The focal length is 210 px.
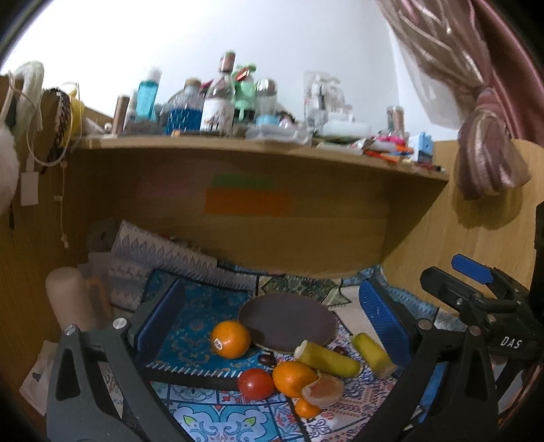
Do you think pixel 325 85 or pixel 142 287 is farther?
pixel 325 85

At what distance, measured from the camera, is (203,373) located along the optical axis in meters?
0.24

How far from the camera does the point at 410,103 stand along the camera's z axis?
474 mm

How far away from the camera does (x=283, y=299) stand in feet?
1.52

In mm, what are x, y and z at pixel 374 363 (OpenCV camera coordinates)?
(163, 231, 245)

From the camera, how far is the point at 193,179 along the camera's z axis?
460 millimetres

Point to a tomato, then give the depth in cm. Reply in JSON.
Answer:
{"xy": [256, 383], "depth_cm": 20.3}

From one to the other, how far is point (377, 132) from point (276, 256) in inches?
18.35

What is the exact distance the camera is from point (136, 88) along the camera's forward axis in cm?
38.6

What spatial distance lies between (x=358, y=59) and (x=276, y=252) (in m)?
0.65

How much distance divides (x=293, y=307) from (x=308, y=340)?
0.344 feet

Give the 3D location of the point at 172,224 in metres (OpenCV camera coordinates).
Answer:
(-0.242, 0.012, 0.472)

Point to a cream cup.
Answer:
(68, 299)

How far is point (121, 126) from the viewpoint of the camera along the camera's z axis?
0.24m

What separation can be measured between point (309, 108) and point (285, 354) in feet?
1.62

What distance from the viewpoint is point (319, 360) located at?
9.35 inches

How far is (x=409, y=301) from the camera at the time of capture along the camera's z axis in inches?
17.07

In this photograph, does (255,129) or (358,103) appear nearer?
(255,129)

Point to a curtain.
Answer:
(483,146)

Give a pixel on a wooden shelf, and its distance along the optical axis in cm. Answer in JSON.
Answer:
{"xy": [258, 146], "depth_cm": 26.5}

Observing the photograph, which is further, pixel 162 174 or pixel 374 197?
pixel 374 197

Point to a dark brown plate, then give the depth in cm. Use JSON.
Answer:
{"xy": [287, 321], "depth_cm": 39.5}
